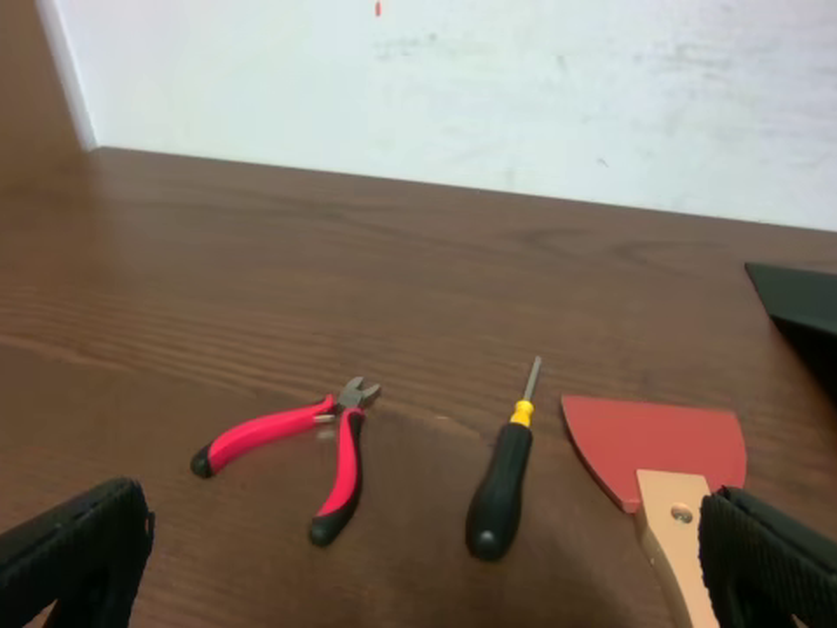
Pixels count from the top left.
[request] Sideways move to line up with the rounded orange-red blade at (630, 435), please.
A) left 11.0 cm
B) right 11.0 cm
[reply] B
[request] If you want to line up with the black screwdriver at (496, 506), is it a left or a right move?
A) left
B) right
[reply] B
[request] How far ahead of the fingertips, along the approach axis, is the black screwdriver at (496, 506)?
A) 5.0 cm
B) 12.6 cm
C) 8.0 cm
[reply] B
[request] How far ahead along the tool axis is the pliers at (274, 426) from the TCP?
A) 29.1 cm
B) 18.0 cm
[reply] B
[request] I want to know how far the rounded orange-red blade at (630, 435) is from the camera.
A) 68.0 cm
B) 45.6 cm
C) 30.6 cm
D) 101.3 cm
[reply] C
